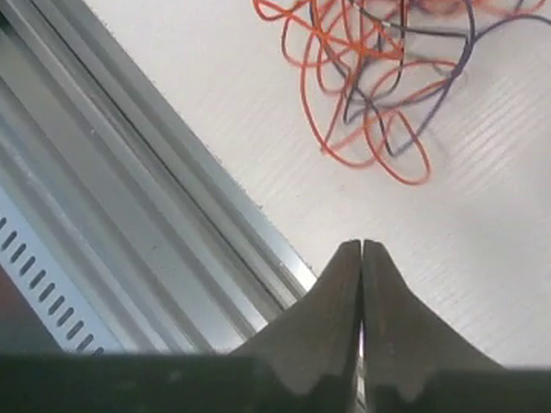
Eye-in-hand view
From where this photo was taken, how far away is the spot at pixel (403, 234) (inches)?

About 12.3 in.

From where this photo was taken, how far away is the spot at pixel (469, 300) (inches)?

About 11.8 in.

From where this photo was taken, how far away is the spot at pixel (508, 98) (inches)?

About 11.3 in.

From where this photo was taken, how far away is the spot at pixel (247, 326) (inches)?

About 14.0 in.

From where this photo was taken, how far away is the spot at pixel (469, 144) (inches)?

About 11.6 in.

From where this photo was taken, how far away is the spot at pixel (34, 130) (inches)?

About 16.1 in.

